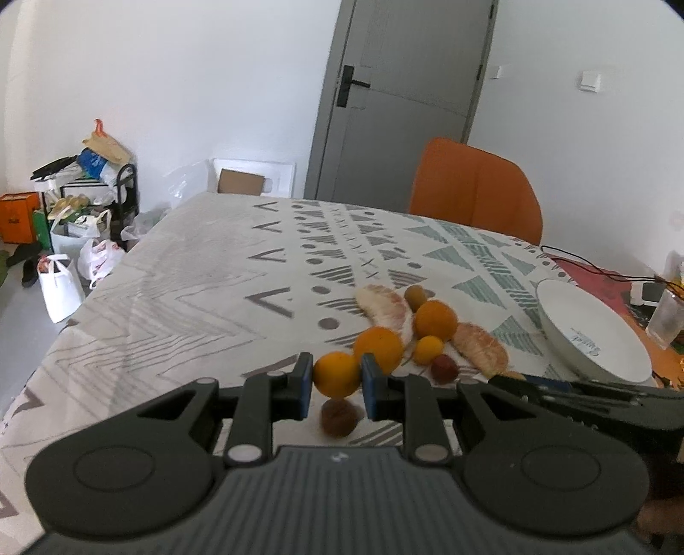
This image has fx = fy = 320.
Which one is closer to the lens, the surface at x=191, y=104 or the surface at x=201, y=197, in this image?
Answer: the surface at x=201, y=197
How far is the surface at x=419, y=58 located from the surface at x=553, y=335?
Answer: 1.70 m
Find the depth of the surface at x=171, y=103.
Answer: 1.33 m
Give me the range from the camera to the surface at x=347, y=250.
Answer: 0.40 m
How do the surface at x=419, y=58 and the surface at x=553, y=335 compare, which is closer to the camera?
Answer: the surface at x=553, y=335
Tell me the distance from the camera to the surface at x=192, y=176.
Answer: 1.42 m
